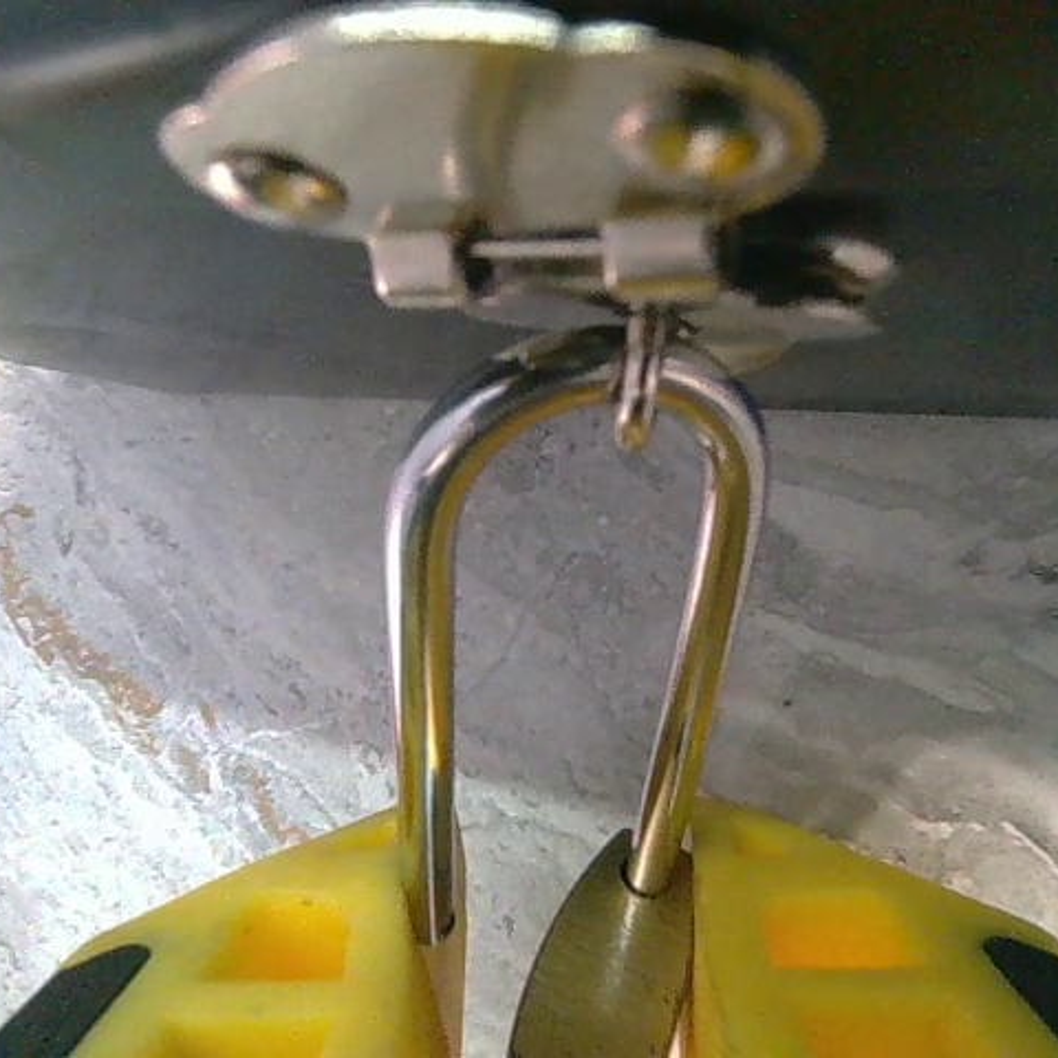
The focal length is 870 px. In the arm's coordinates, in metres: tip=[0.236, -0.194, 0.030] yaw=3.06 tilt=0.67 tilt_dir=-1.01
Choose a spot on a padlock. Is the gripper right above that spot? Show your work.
Padlock: pixel (602, 975)
Where the gripper would land: (615, 820)
Offset right in the image ≈ 0.010 m
Offset up in the image ≈ -0.006 m
Image right, in the arm's axes = (cos(yaw), sin(yaw)) = (cos(3.06), sin(3.06)) = (-0.997, 0.082)
Image up, in the arm's axes = (-sin(yaw), cos(yaw)) = (-0.082, -0.997)
Move = offset right × image right + offset up × image up = 0.010 × (-0.997, 0.082) + (-0.006) × (-0.082, -0.997) = (-0.009, 0.007) m
New position = tip + move = (0.236, -0.194) + (-0.009, 0.007) = (0.227, -0.187) m
Distance to move = √((-0.009)² + 0.007²) = 0.011 m
Lined up (within 0.02 m)? 0.011 < 0.02, so yes
